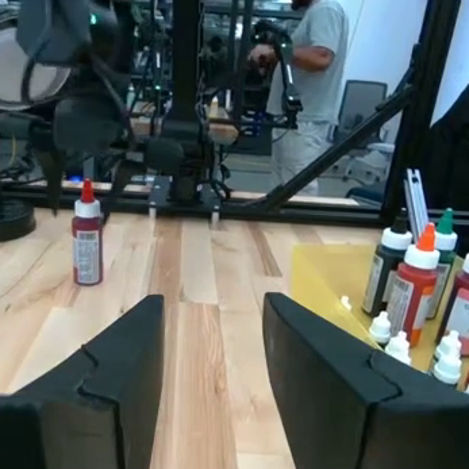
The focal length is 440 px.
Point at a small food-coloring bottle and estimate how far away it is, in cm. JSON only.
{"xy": [85, 242], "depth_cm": 48.7}
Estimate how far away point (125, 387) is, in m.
0.064
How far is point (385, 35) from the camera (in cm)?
347.1
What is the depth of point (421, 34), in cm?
70.6
